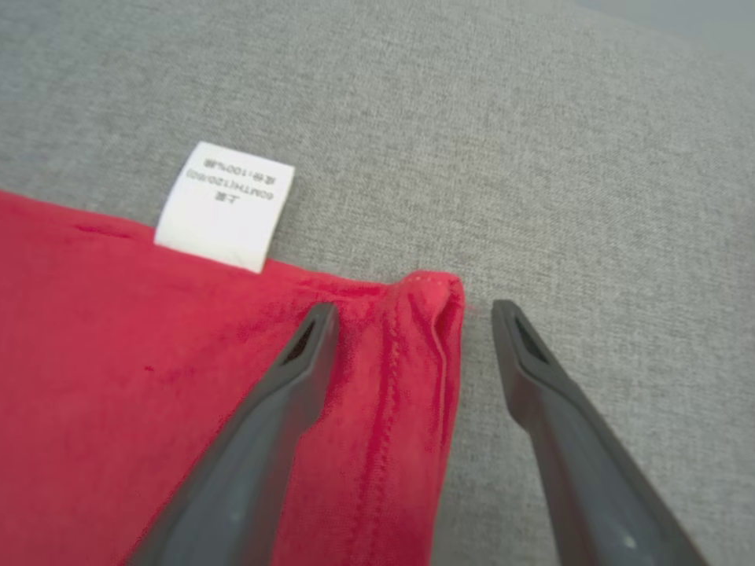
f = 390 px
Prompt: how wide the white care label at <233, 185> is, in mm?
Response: 28 mm

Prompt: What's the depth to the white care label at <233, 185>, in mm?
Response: 105 mm

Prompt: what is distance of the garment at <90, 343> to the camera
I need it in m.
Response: 0.091 m

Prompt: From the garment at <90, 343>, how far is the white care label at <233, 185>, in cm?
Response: 5.2 cm

